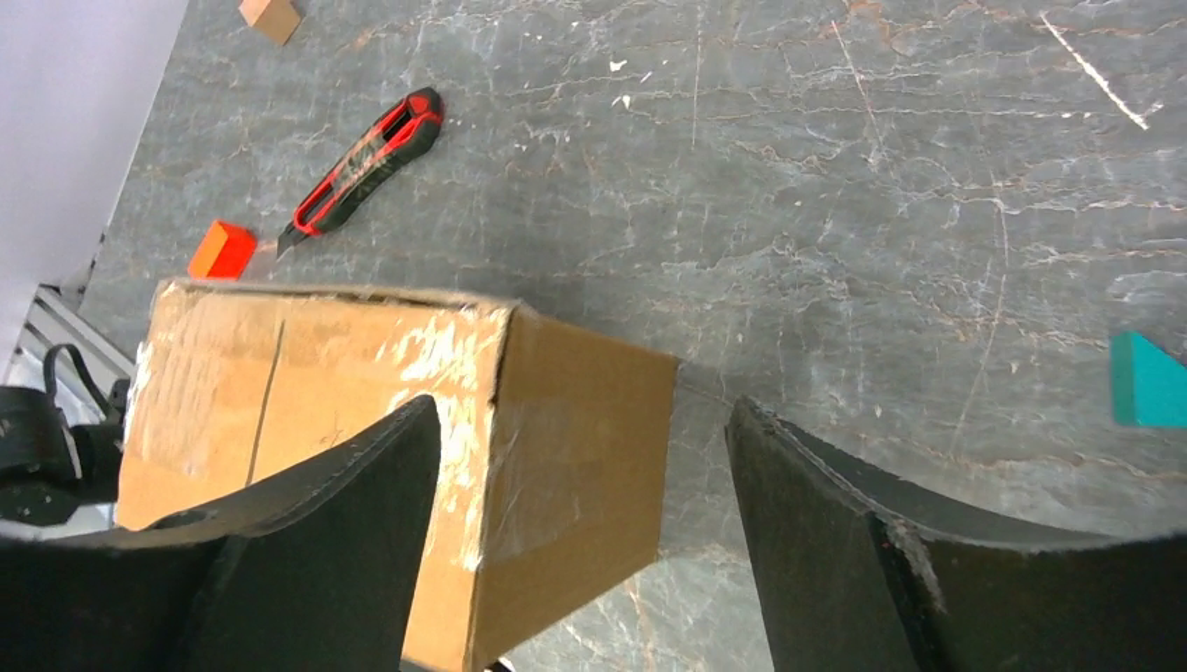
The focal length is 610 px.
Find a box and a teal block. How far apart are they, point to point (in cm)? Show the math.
Box: at (273, 364), depth ≈ 22.8 cm
Teal block: at (1148, 371), depth ≈ 21.9 cm
Offset across the image ≈ 32.3 cm
Depth offset = 22.8 - 21.9 = 0.9 cm
Straight-line distance = √(offset across the image² + depth offset²) = √(32.3² + 0.9²) = 32.3 cm
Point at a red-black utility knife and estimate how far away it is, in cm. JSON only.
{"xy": [398, 139], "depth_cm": 41.4}
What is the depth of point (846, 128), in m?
0.30
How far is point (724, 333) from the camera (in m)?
0.32
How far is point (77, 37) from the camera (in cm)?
58.9
